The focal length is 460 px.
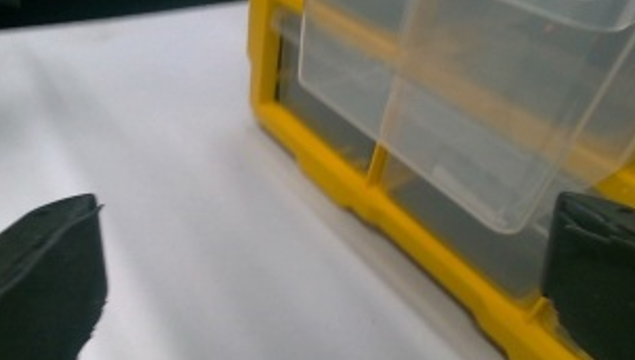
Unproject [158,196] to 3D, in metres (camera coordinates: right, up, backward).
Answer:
(-0.109, -0.012, -0.307)

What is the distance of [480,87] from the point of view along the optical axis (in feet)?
0.68

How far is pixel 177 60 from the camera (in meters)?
0.47

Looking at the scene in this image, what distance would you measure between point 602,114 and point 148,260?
23.5 centimetres

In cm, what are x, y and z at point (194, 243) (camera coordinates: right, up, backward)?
(-7.7, -3.9, -27.9)

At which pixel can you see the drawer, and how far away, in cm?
(509, 62), 19.3 cm

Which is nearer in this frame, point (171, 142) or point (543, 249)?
point (543, 249)

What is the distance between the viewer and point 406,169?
0.925 ft

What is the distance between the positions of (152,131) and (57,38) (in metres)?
0.21

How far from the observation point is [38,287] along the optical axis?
0.06 meters

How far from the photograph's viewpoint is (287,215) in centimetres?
31.0

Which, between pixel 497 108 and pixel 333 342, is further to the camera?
pixel 333 342

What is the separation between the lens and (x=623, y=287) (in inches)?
2.95

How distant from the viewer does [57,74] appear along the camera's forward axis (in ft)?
1.36

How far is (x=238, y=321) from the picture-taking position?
24.2 cm

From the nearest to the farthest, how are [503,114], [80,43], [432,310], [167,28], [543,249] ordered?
[503,114]
[543,249]
[432,310]
[80,43]
[167,28]

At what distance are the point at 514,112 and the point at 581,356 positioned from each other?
0.12 meters

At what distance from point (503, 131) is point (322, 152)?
5.87 inches
